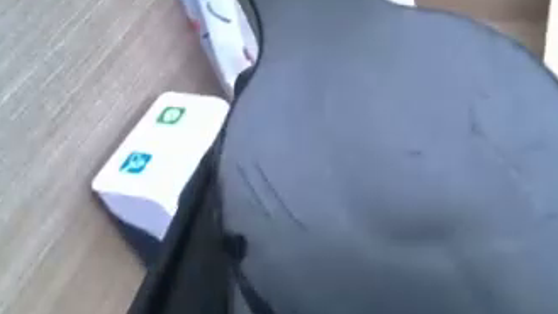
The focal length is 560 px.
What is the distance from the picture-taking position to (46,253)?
313 millimetres

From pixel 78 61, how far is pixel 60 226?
0.322 ft

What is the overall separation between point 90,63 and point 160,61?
0.065 meters

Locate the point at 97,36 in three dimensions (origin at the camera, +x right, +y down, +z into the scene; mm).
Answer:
(-112, -74, 344)

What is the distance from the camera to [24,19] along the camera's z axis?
297 millimetres

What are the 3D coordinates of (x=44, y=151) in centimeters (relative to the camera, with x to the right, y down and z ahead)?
(-13.2, -0.3, 31.1)

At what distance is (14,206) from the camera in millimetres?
294

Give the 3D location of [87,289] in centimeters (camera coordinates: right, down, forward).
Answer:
(-12.0, 8.3, 34.1)

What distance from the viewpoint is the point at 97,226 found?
13.65 inches

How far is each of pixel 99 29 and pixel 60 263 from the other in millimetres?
144

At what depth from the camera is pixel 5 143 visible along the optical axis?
28.9 cm

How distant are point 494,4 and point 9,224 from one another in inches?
31.82

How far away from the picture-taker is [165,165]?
1.110 feet

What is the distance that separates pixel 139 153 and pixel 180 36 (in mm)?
111

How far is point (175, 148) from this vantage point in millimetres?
347

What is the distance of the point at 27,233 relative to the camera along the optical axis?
30.1cm

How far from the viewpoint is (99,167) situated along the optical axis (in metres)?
0.348
